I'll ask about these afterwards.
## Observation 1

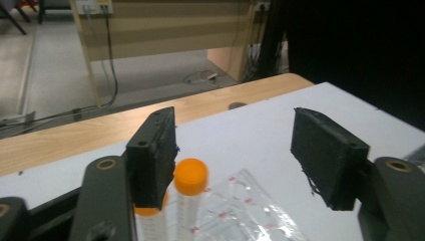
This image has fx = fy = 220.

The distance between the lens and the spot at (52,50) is 2.23 meters.
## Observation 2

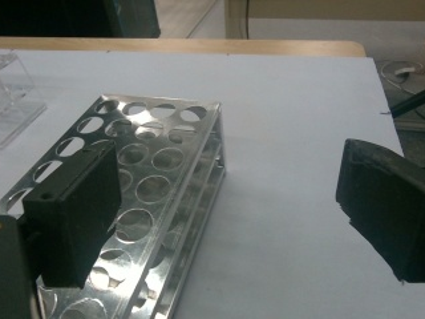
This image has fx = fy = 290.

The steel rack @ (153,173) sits 0.17 meters from the camera.
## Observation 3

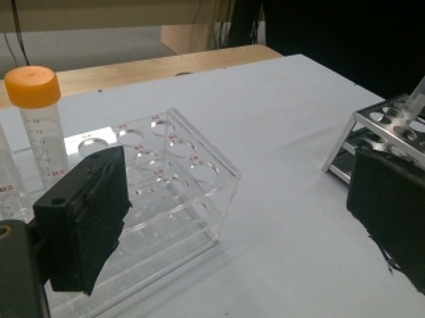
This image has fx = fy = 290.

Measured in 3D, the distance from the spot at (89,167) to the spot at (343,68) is 1.26 meters.
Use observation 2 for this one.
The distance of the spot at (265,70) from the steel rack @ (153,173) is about 0.28 meters.
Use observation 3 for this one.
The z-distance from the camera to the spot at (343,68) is 1.15 meters.
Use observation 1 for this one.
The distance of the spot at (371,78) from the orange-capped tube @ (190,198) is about 1.17 meters.
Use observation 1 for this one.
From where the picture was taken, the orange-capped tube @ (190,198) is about 0.13 meters away.
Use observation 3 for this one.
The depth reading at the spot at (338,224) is 0.25 meters.
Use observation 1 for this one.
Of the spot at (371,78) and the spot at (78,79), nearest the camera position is the spot at (371,78).
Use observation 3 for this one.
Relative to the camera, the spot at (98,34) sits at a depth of 2.21 meters.
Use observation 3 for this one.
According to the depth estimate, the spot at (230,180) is 0.17 meters from the camera.
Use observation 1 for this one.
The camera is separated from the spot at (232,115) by 0.39 meters.
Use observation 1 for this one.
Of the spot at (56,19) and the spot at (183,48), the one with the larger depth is the spot at (56,19).
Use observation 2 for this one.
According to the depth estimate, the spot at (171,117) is 0.20 meters from the camera.
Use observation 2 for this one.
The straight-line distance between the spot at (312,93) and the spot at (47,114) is 0.32 meters.
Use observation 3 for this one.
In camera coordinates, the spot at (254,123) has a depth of 0.35 meters.
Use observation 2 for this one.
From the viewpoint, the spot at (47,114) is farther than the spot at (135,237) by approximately 0.22 meters.
